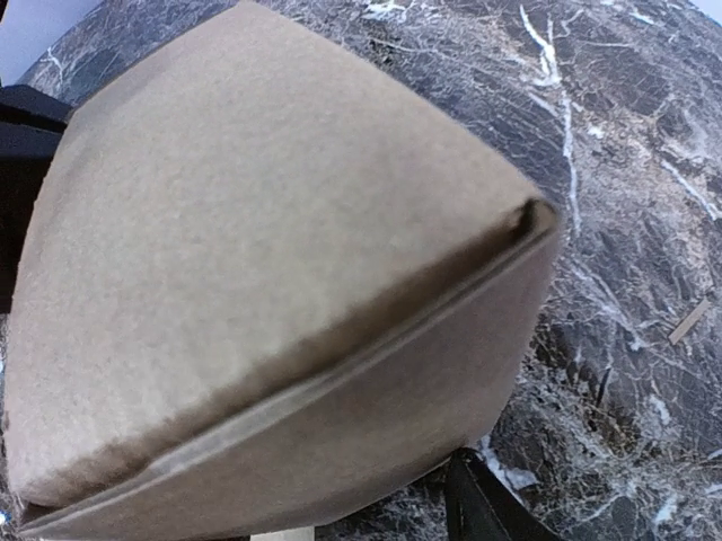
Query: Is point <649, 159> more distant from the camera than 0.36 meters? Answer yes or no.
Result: no
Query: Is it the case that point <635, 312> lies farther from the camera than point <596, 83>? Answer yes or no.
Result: no
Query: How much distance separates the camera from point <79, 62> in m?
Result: 0.306 meters
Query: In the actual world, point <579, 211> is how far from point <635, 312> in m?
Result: 0.052 meters
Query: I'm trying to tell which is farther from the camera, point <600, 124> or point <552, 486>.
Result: point <600, 124>
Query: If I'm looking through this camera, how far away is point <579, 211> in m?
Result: 0.153 meters
